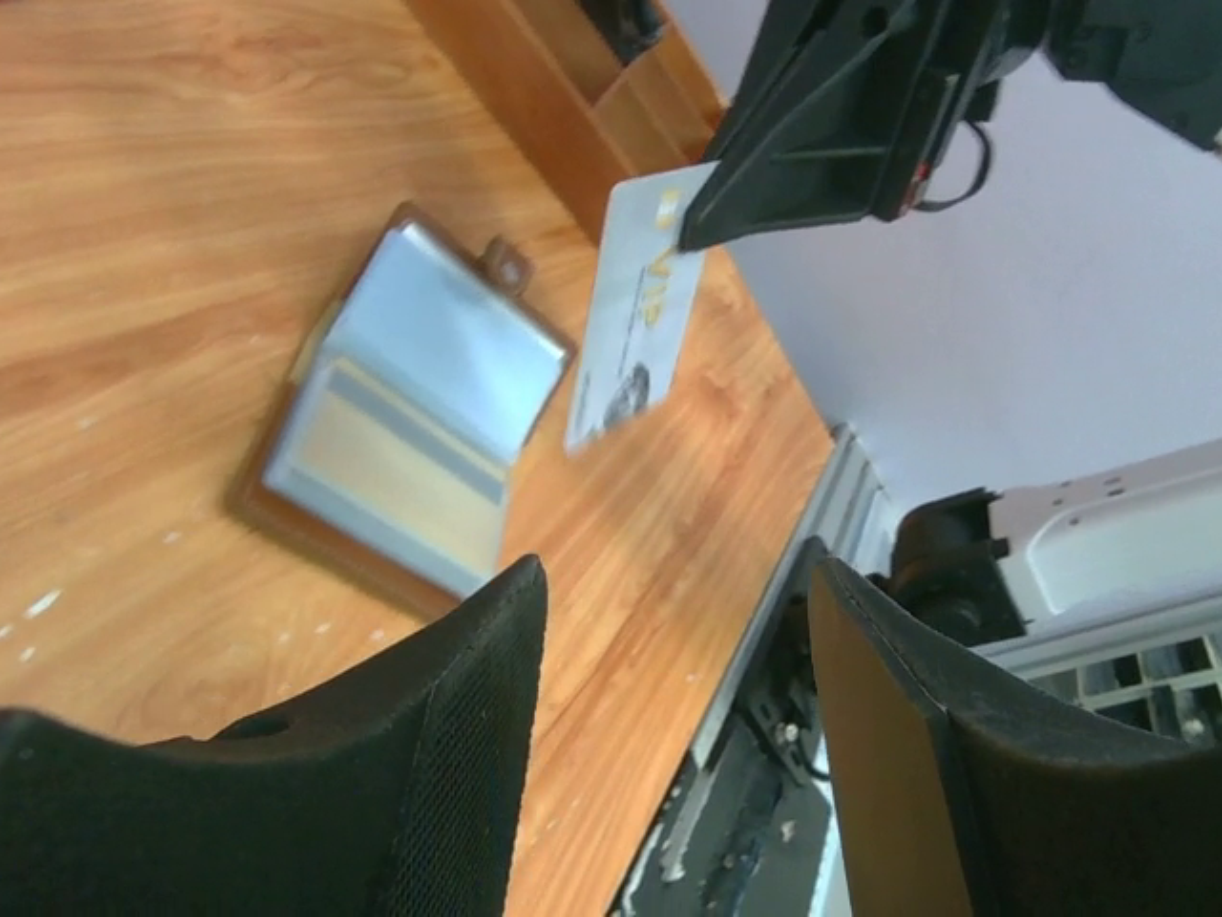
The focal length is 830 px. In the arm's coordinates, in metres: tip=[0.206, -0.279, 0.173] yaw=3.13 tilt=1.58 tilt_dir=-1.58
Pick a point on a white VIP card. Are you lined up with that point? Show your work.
White VIP card: at (648, 276)
Spot straight below the gripper: (219, 769)
Error right in the picture ≈ 0.008 m
Error up in the picture ≈ 0.114 m
Picture right, in the arm's axes = (cos(yaw), sin(yaw)) = (cos(3.13), sin(3.13)) = (-1.000, 0.012)
Picture up, in the arm's axes = (-sin(yaw), cos(yaw)) = (-0.012, -1.000)
Move = error right * picture right + error up * picture up = 0.008 * (-1.000, 0.012) + 0.114 * (-0.012, -1.000) = (-0.009, -0.114) m
Target = tip + move = (0.206, -0.279) + (-0.009, -0.114) = (0.197, -0.393) m
Distance to move = sqrt((-0.009)^2 + (-0.114)^2) = 0.114 m
Lined up (within 0.02 m)? 0.114 >= 0.02, so no
